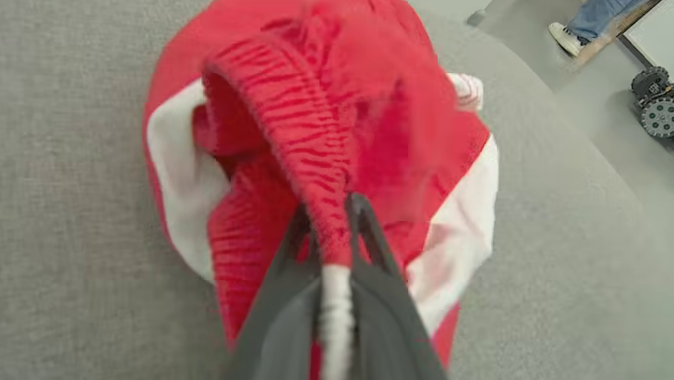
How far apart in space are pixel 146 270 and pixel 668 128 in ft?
9.011

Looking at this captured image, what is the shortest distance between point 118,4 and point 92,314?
159 mm

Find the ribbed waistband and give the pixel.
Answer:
[293, 116]

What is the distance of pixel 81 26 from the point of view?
0.196m

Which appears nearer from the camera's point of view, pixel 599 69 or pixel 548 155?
pixel 548 155

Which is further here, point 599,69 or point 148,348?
point 599,69

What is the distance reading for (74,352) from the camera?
12.8cm

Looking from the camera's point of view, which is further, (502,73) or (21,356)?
(502,73)

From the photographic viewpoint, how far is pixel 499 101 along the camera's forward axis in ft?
1.442

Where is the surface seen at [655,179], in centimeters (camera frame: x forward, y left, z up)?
(198.3, -138.7, 4.5)

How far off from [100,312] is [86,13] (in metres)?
0.144

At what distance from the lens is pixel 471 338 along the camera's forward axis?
228 mm

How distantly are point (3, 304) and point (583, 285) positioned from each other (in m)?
0.342

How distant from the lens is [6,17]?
0.177 m

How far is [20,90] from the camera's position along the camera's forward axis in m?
0.162

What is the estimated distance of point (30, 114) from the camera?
0.523 ft

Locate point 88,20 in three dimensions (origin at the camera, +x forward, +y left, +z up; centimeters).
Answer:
(20.0, 11.5, 7.8)

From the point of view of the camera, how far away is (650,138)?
2.328 metres
